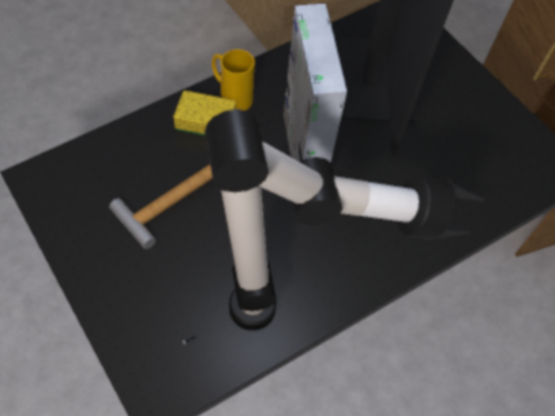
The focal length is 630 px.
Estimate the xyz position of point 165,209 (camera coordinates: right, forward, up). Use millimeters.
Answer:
(-210, 1182, -3)

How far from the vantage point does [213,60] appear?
130.2cm

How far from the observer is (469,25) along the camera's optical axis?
8.786ft

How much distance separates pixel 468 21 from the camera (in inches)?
105.91

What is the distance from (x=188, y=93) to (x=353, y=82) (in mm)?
346

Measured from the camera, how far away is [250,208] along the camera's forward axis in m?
0.77

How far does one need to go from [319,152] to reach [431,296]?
1.05 metres

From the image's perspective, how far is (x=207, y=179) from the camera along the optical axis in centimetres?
121.6

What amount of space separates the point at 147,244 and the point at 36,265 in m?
1.02

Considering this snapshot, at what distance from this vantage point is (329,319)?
1.09 m

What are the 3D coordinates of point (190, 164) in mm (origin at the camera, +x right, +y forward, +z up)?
(-173, 1251, 85)

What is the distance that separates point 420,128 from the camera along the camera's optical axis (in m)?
1.33

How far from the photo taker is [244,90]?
4.203 ft

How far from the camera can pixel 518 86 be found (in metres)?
2.05

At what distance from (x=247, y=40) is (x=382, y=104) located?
134.7 centimetres

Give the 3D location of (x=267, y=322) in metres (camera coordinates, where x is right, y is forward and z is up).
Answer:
(-0.017, 1.062, -0.194)
